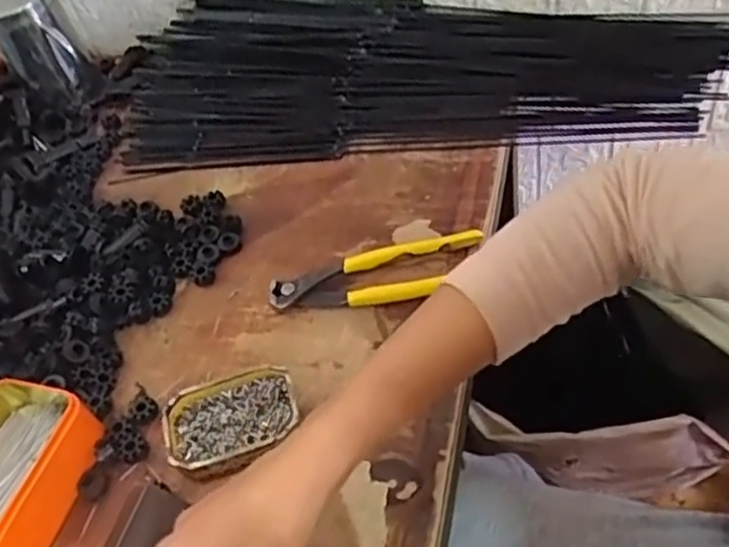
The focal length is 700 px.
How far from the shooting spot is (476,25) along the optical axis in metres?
0.626

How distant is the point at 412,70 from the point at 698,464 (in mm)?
571

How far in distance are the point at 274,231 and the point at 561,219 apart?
0.268m

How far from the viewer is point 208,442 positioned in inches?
18.21

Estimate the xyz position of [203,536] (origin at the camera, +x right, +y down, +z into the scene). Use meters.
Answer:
(-0.078, 0.127, 0.340)

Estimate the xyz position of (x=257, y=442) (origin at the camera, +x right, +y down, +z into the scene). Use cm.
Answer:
(-6.8, 10.8, 44.7)

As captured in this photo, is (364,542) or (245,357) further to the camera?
(245,357)

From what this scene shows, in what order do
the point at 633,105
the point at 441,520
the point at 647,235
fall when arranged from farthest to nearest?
the point at 633,105 > the point at 441,520 > the point at 647,235

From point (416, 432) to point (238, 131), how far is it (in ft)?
1.144

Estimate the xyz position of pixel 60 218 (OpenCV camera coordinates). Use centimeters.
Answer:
(-25.8, -4.7, 59.8)

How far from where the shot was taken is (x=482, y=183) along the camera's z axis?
0.569 meters

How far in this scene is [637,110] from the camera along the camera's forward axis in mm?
583

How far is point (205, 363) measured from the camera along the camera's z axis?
0.514 m

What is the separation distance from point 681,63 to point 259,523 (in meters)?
0.493

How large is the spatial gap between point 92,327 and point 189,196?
0.488 feet

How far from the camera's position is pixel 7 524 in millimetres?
423

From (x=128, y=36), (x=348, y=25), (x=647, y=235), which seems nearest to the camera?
(x=647, y=235)

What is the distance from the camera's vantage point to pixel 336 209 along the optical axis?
58.2cm

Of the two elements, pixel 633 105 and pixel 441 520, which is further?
pixel 633 105

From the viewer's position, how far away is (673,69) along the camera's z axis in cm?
57.6

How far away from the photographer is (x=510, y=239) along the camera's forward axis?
15.24 inches

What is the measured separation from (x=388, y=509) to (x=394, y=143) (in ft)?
1.046
